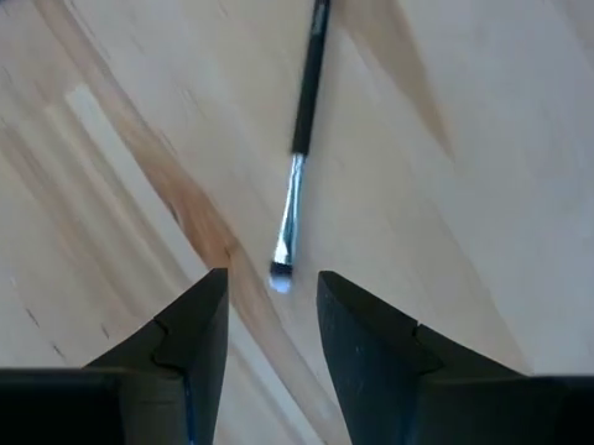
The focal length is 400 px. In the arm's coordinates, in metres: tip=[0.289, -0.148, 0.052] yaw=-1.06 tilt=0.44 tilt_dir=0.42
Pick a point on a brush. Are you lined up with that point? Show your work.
Brush: pixel (282, 261)
Spot straight below the gripper: (261, 286)
Offset right in the image: about 0.008 m
Offset up in the image: about 0.010 m
Image right, in the arm's axes = (cos(yaw), sin(yaw)) = (cos(-1.06), sin(-1.06)) = (0.489, -0.872)
Image up, in the arm's axes = (-sin(yaw), cos(yaw)) = (0.872, 0.489)
Move = offset right * image right + offset up * image up = 0.008 * (0.489, -0.872) + 0.010 * (0.872, 0.489) = (0.013, -0.002) m
Goal = tip + move = (0.289, -0.148) + (0.013, -0.002) = (0.302, -0.150) m
Distance to move = sqrt(0.013^2 + (-0.002)^2) = 0.013 m
Lined up (within 0.02 m)? 0.013 < 0.02, so yes
